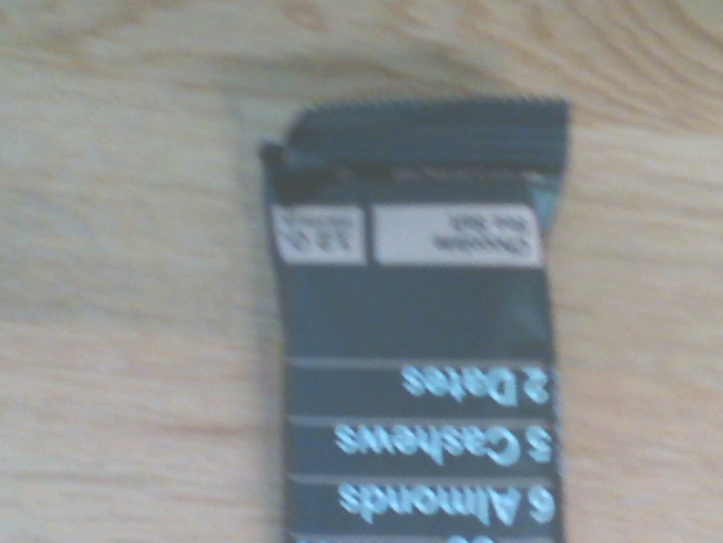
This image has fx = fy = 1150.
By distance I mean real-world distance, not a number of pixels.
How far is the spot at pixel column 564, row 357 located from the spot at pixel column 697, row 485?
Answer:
0.037 meters
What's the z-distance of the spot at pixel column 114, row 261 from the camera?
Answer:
0.244 meters
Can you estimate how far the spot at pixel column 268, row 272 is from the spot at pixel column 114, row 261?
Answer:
0.033 meters
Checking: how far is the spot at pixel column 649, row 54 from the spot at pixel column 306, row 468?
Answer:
0.113 meters
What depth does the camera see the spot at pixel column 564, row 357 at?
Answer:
0.241 meters
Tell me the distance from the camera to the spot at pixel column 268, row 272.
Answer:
0.243 meters
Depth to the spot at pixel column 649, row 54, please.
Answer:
0.245 meters
